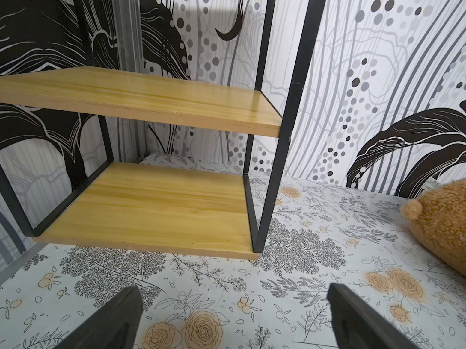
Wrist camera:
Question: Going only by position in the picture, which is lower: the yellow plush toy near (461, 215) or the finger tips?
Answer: the finger tips

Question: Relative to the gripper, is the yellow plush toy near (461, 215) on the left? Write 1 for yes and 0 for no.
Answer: 0

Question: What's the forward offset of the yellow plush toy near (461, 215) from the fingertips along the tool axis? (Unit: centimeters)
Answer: 16.9 cm

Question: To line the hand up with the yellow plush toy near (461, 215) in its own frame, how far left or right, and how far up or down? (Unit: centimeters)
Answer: 32.4 cm to the right and 8.3 cm down

